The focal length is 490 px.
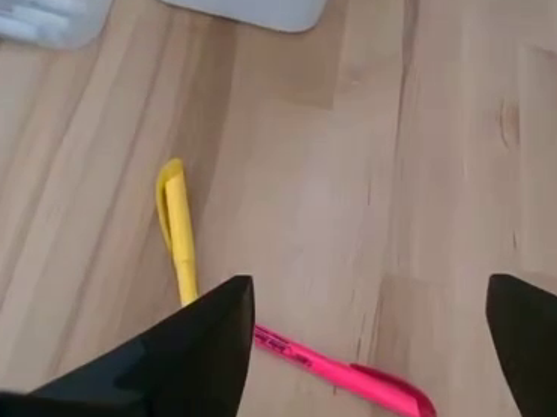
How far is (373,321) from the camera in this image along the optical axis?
0.902ft

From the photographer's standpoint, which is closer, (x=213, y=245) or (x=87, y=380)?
(x=87, y=380)

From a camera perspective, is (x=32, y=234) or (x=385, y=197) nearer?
(x=32, y=234)

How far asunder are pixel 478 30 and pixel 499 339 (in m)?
0.338

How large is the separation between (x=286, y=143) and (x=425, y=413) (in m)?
0.179

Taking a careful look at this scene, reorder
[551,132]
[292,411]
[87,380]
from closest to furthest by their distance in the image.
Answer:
[87,380] < [292,411] < [551,132]

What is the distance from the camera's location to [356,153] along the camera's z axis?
0.315m

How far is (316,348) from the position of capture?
0.874ft

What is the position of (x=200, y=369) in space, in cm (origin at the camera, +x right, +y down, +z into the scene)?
(-1.2, 2.5, 7.5)

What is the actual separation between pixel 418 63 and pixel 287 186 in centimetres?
14.2

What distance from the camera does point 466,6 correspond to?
1.231ft

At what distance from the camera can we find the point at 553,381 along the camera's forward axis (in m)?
0.075

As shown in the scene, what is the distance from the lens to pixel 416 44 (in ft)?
1.165

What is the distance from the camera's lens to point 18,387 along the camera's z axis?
0.247 meters

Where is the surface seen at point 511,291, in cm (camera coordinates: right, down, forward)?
(4.5, 1.6, 8.9)

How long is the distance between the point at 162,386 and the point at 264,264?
0.715ft

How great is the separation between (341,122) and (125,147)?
13.6 cm

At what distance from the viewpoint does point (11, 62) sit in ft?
1.027

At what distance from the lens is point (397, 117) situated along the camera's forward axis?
0.329m

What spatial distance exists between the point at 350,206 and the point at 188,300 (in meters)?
0.111

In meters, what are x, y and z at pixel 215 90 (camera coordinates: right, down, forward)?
(-0.040, -0.076, 0.321)

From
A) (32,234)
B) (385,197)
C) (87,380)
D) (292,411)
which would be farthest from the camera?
(385,197)

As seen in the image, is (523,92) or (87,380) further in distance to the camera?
(523,92)
